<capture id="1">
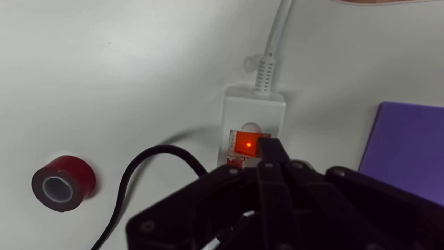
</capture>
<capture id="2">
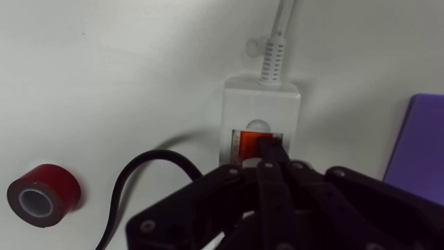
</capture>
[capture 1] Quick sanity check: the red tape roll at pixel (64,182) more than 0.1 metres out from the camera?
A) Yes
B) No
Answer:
A
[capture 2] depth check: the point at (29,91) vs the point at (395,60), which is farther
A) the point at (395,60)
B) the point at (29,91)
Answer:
B
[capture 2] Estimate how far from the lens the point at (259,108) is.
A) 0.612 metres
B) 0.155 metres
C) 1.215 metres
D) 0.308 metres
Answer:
B
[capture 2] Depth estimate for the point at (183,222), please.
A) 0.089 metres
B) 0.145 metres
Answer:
A
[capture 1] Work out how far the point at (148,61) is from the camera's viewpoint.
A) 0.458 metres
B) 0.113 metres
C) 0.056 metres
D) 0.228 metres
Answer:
D
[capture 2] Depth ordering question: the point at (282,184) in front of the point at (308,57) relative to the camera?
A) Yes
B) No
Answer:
A
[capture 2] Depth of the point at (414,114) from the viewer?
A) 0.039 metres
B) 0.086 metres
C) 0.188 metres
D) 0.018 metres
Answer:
C
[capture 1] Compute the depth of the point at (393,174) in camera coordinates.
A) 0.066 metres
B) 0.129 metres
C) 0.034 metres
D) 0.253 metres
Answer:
D
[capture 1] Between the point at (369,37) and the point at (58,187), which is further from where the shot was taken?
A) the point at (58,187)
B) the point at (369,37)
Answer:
A
